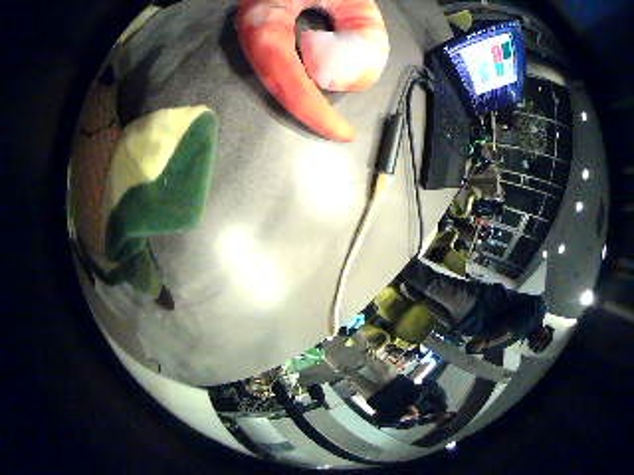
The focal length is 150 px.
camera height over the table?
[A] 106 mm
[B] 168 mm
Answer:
[A]
